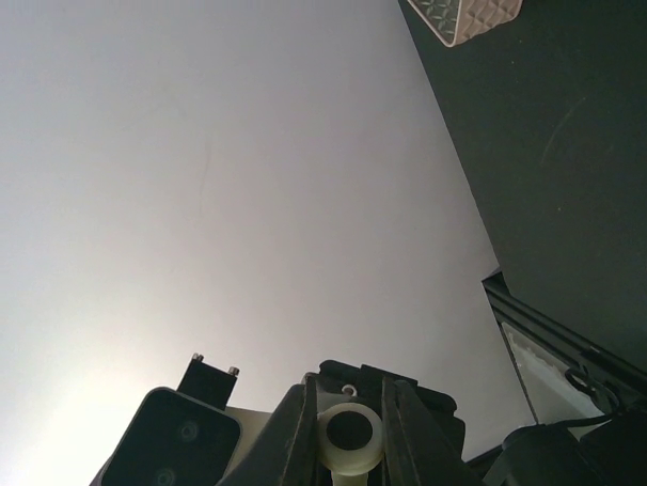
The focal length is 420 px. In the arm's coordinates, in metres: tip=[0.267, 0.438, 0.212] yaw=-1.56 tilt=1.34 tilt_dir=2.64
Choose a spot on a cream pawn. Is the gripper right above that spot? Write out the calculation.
Cream pawn: at (350, 439)
Spot straight below the gripper: right of the image
Offset right in the image ≈ 0.003 m
Offset up in the image ≈ 0.014 m
Image right, in the arm's axes = (cos(yaw), sin(yaw)) = (cos(-1.56), sin(-1.56)) = (0.011, -1.000)
Image up, in the arm's axes = (-sin(yaw), cos(yaw)) = (1.000, 0.011)
Move = offset right × image right + offset up × image up = 0.003 × (0.011, -1.000) + 0.014 × (1.000, 0.011) = (0.014, -0.003) m
New position = tip + move = (0.267, 0.438) + (0.014, -0.003) = (0.281, 0.435) m
Length of the move = √(0.014² + (-0.003)²) = 0.014 m
Lined up (within 0.02 m)? 0.014 < 0.02, so yes
